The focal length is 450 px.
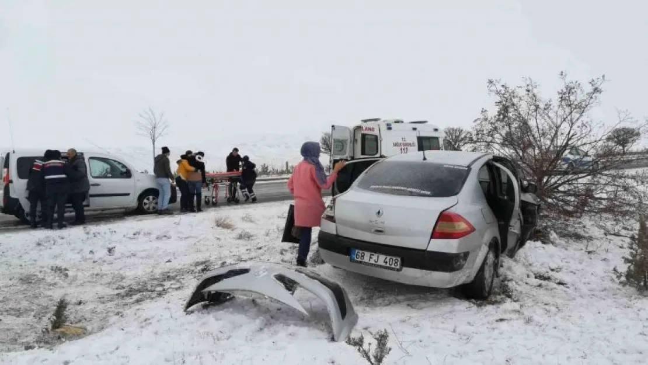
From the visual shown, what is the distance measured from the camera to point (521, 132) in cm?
882

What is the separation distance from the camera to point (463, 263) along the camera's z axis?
429cm

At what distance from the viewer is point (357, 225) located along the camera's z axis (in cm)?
465

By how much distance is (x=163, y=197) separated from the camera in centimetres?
1109

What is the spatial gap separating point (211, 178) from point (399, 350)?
9.84 meters

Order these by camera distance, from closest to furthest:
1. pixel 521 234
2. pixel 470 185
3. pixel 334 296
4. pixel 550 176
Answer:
pixel 334 296 < pixel 470 185 < pixel 521 234 < pixel 550 176

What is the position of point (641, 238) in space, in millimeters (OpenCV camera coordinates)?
(3994, 706, 5668)

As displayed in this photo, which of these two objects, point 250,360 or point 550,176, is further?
point 550,176

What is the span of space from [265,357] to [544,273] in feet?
14.5

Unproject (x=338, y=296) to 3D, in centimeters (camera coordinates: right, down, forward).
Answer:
(13, 100, 395)

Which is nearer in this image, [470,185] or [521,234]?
[470,185]

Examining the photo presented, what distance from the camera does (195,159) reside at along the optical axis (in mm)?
11281

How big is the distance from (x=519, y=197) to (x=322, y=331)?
11.0 ft

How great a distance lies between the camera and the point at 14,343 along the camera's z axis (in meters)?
4.06

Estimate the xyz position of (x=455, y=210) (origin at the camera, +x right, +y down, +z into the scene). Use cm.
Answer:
(127, 27, 438)

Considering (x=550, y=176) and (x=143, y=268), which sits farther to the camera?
(x=550, y=176)

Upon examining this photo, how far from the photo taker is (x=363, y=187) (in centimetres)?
517

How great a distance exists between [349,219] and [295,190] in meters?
1.16

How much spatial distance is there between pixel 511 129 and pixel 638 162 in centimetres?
229

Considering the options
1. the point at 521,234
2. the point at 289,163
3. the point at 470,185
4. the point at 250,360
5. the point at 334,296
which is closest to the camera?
the point at 250,360

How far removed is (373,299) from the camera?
4863 mm

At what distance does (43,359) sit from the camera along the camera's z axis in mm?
3281

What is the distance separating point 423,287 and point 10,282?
520 cm
